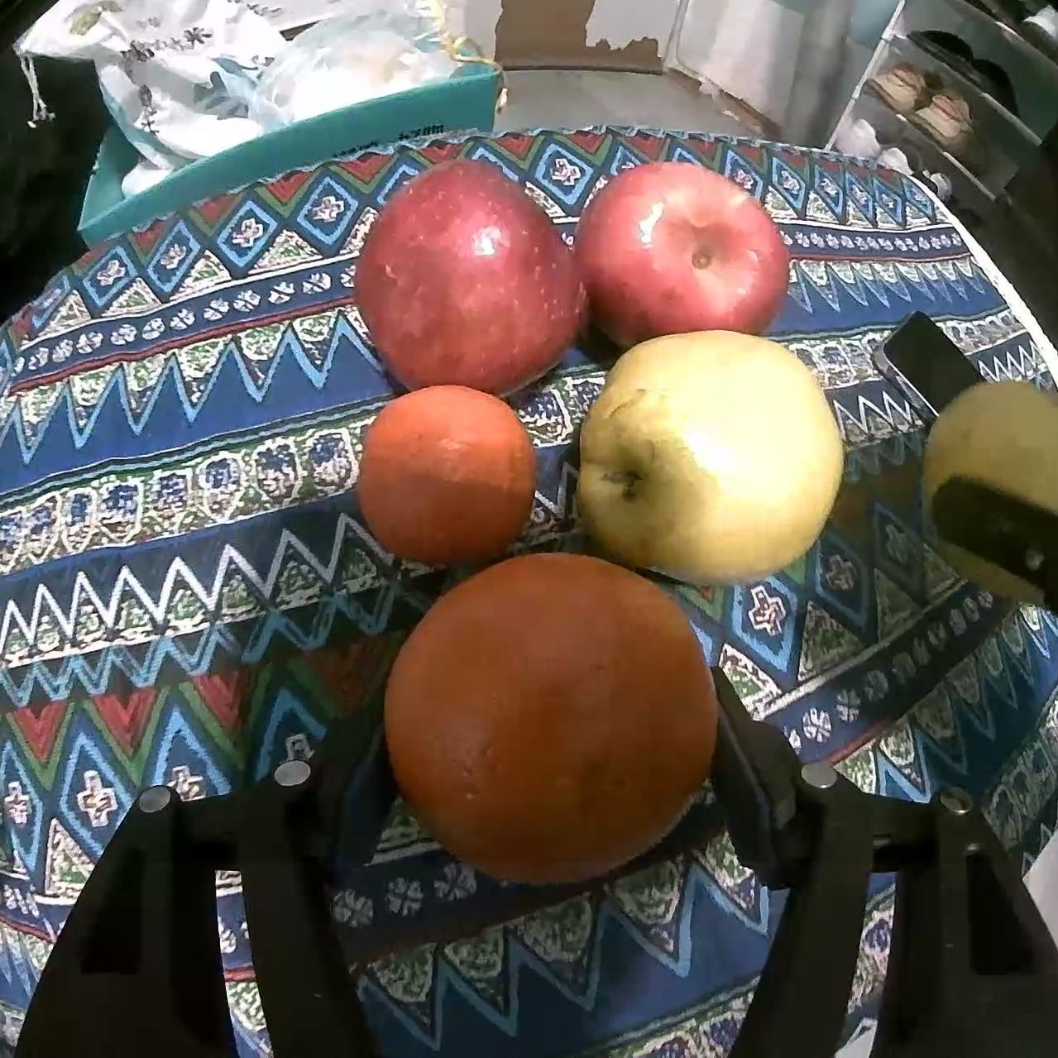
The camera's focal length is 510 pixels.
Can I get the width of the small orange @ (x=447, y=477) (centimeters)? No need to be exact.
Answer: 4 centimeters
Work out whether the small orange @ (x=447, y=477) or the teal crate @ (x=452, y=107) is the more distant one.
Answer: The teal crate
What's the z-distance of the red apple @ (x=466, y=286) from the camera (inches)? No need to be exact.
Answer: 4 inches
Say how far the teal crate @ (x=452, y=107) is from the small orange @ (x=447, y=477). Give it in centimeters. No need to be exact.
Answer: 38 centimeters
